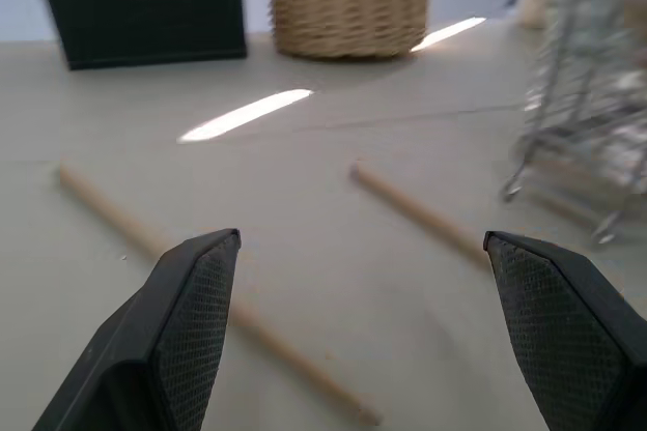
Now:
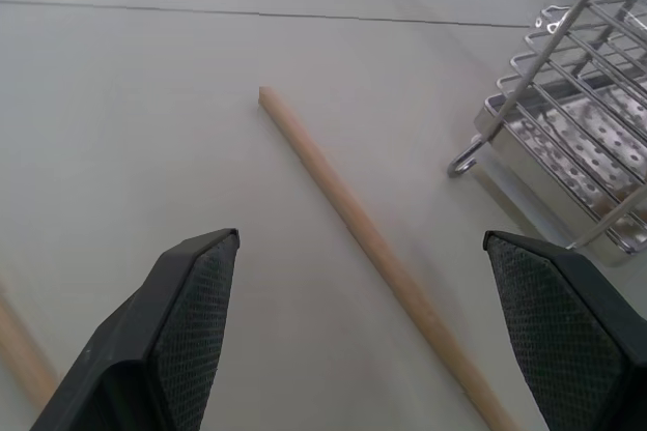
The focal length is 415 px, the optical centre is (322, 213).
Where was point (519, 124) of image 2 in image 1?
[547, 147]
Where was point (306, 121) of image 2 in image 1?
[388, 179]
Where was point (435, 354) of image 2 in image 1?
hidden
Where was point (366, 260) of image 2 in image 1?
[462, 250]
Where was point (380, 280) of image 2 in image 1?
[476, 260]
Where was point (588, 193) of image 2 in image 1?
[617, 178]
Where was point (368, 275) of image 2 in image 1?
[467, 258]
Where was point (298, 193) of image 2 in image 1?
[398, 219]
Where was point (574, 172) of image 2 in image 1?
[601, 168]
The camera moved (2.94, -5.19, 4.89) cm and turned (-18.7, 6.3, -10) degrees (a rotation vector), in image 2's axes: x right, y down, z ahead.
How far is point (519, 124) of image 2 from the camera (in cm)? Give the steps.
Match in image 1: (547, 147)
Lens distortion: small
Without the rotation = (547, 147) rotated by (18.7, -6.3, 10) degrees = (529, 44)
Parallax in y = 44 - 124 = -80 px
Pixels from centre = 44 - 213 = -169 px
Depth = (focal length * move down - pixels from centre * move ahead) / parallax = (415 * (-5.19) - (-169) * 4.89) / (-80) = (-2153.85 - (-826.41)) / (-80) = -1327.44 / (-80) = 16.6 cm
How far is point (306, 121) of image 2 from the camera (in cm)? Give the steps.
Match in image 1: (388, 179)
Lens distortion: small
Without the rotation = (388, 179) rotated by (18.7, -6.3, 10) degrees = (363, 45)
Parallax in y = 45 - 121 = -76 px
Pixels from centre = 45 - 213 = -168 px
Depth = (focal length * move down - pixels from centre * move ahead) / parallax = (415 * (-5.19) - (-168) * 4.89) / (-76) = (-2153.85 - (-821.52)) / (-76) = -1332.33 / (-76) = 17.5 cm
